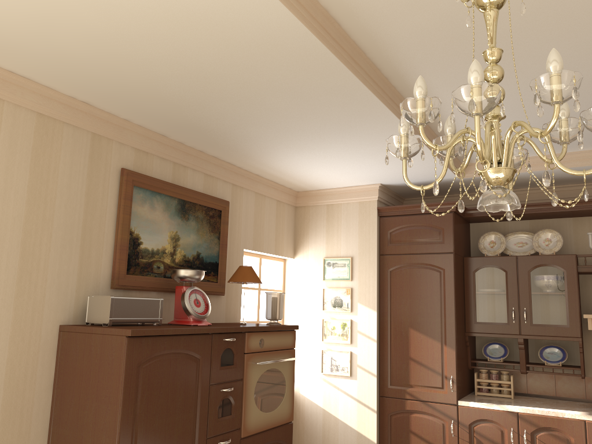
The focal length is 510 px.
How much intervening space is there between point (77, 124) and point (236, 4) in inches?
52.3

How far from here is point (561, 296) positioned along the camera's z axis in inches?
149

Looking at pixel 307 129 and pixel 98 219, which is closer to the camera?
pixel 98 219

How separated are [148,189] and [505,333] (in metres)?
2.82

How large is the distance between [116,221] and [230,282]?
94cm

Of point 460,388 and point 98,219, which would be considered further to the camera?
point 460,388

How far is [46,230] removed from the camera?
252 centimetres

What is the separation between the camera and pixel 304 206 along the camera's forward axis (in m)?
4.61

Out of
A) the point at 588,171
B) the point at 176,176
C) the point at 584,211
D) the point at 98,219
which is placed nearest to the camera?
the point at 588,171

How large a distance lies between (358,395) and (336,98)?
8.28ft

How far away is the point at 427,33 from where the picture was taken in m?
2.13

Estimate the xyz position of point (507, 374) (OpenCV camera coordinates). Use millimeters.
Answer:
(1638, 1182, 3968)

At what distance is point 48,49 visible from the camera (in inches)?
84.5

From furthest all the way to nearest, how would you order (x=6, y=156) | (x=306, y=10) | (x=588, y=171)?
(x=6, y=156) > (x=306, y=10) > (x=588, y=171)

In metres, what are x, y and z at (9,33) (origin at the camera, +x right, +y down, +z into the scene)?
(-1.13, -0.74, 2.03)

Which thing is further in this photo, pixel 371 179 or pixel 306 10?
pixel 371 179

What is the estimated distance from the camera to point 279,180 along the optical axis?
4.22 metres

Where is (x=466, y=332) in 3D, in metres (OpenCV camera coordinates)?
(1.35, 0.88, 4.07)

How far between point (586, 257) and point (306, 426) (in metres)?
2.61

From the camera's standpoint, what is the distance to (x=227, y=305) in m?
3.72

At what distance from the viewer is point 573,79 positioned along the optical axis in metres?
1.03

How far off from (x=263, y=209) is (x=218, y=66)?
2030 millimetres

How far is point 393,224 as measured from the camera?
4.20 meters
